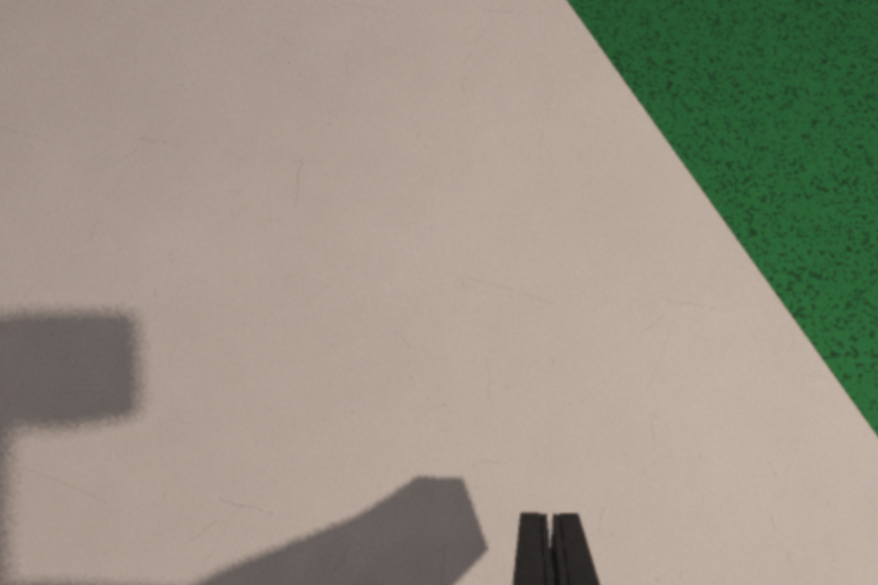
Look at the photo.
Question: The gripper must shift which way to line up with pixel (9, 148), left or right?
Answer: left

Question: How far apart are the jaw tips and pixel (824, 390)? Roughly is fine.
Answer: 11 centimeters

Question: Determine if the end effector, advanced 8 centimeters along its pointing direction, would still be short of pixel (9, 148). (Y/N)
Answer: Y

